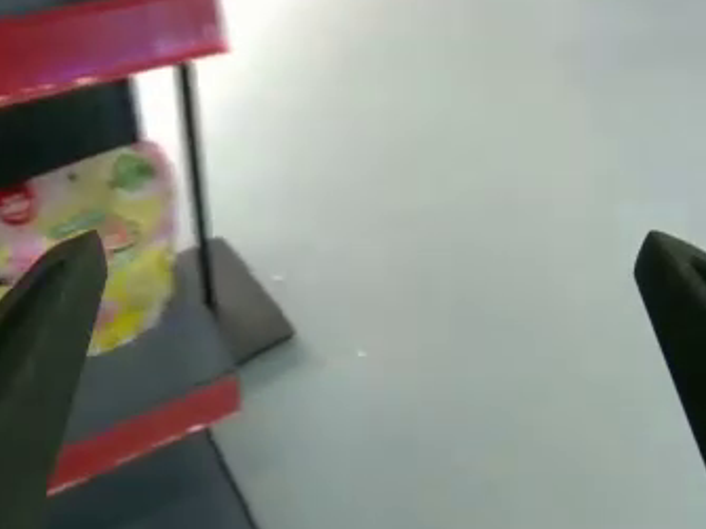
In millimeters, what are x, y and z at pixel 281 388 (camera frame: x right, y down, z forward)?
(-139, 242, 1323)

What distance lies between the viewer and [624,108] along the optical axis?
204.0 cm

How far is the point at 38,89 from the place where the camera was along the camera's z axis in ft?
1.167

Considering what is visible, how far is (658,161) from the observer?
1904mm

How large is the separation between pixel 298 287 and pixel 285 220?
0.659 ft

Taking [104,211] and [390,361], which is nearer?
[104,211]

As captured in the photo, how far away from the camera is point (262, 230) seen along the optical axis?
1.591 metres

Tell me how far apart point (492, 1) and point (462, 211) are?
1008 millimetres

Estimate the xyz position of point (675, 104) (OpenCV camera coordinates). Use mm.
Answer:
(941, -467, 2078)

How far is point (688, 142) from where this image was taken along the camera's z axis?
1969 mm

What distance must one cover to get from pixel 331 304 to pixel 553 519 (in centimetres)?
59.5

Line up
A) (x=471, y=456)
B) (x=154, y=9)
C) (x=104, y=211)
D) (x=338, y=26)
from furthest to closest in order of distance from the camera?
(x=338, y=26)
(x=471, y=456)
(x=104, y=211)
(x=154, y=9)

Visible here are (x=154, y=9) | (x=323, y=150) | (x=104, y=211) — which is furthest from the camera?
(x=323, y=150)

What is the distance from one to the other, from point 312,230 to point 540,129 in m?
0.752

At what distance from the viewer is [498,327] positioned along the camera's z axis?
1.484 m

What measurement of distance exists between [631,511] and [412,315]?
55.2cm

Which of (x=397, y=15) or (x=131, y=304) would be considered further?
(x=397, y=15)

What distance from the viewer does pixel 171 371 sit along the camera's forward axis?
0.700 meters

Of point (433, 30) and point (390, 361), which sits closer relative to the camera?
point (390, 361)

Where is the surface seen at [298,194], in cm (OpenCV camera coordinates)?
(-13.5, -16.7, 168.0)

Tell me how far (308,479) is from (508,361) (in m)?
0.488

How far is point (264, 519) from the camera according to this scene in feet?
3.806

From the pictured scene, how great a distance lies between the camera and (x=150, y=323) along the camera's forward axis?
2.404ft
